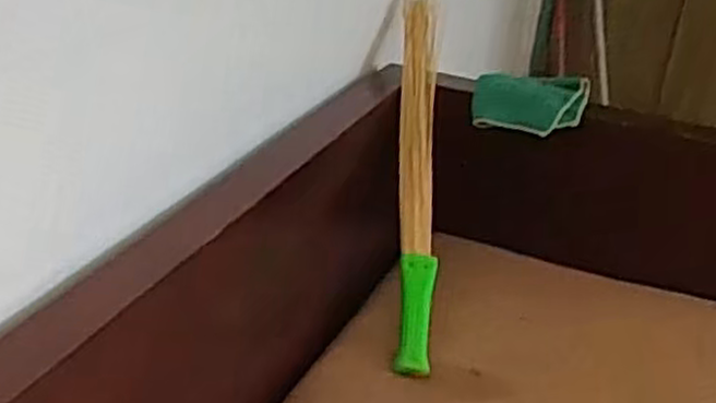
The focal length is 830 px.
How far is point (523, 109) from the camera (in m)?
1.252
